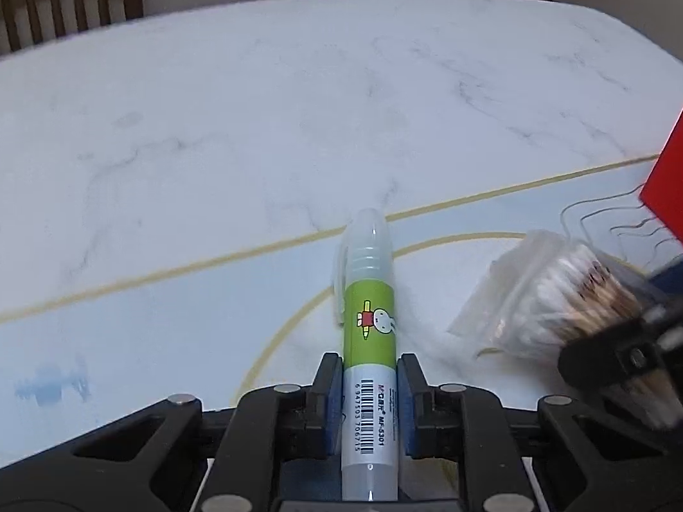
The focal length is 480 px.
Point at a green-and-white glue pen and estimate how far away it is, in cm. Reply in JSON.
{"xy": [364, 282], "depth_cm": 17.5}
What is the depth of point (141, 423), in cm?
8.4
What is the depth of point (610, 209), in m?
0.25
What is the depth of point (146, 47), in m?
0.33
